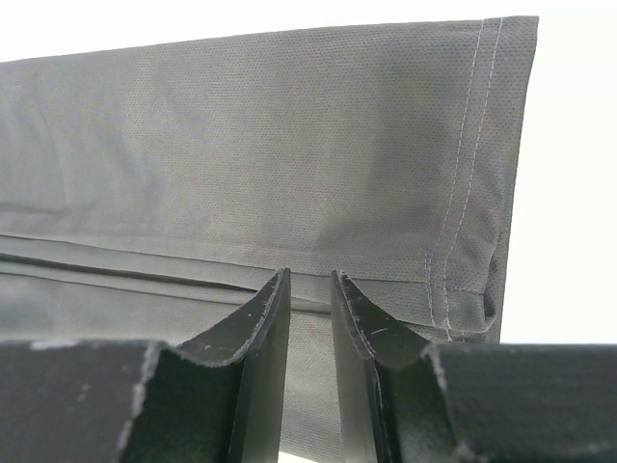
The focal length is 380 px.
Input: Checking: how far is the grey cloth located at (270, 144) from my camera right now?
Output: 180 mm
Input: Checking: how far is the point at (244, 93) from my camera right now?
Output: 179 mm
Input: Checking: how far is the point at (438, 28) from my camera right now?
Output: 144 mm
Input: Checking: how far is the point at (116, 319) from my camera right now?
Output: 244 mm
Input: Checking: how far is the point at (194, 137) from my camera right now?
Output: 194 mm
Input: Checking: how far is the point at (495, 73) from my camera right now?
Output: 137 mm
